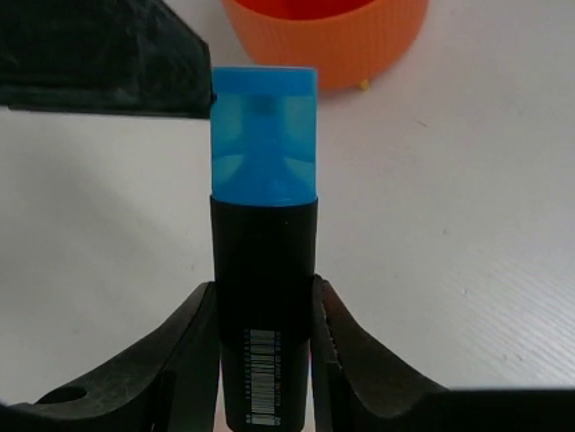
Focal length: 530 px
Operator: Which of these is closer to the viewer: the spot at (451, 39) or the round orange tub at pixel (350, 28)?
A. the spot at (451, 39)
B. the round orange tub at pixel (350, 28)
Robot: B
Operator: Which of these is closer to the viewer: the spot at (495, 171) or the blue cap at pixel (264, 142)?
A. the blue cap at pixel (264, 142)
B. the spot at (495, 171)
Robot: A
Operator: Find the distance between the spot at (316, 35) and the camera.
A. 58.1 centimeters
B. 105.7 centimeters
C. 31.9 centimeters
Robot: C
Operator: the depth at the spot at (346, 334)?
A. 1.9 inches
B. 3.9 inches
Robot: B
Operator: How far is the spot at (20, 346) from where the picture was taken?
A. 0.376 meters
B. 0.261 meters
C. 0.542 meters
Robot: A
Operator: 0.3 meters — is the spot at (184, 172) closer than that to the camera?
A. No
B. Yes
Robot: A
